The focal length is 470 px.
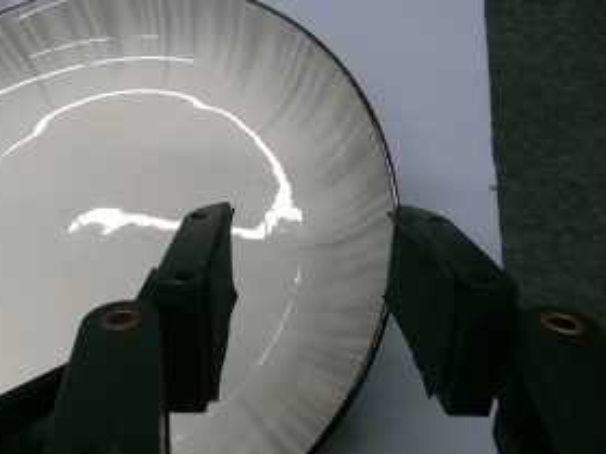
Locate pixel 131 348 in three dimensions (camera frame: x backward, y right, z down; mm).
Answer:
(-62, -23, 16)

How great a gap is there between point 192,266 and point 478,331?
0.05 m

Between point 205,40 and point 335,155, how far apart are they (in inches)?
3.20

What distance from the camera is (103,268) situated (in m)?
0.20

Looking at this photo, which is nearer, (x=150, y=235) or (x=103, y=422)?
(x=103, y=422)

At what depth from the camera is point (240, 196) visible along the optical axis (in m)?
0.21

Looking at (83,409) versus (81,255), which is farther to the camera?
(81,255)

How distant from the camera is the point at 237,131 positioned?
21.5 cm

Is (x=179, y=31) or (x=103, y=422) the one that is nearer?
(x=103, y=422)

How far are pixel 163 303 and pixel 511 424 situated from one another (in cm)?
5.7

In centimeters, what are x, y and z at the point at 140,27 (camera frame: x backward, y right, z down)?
(-21.0, -7.5, -9.2)

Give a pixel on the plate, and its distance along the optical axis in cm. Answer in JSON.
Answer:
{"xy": [81, 161], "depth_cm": 21.7}

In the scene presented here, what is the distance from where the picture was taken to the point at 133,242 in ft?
0.67

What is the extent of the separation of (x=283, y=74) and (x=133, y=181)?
83 millimetres

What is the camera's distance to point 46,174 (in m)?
0.21

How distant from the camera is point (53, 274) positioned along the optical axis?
0.20 m

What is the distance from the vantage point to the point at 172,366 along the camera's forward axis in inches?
3.03

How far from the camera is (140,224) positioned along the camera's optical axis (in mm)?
207
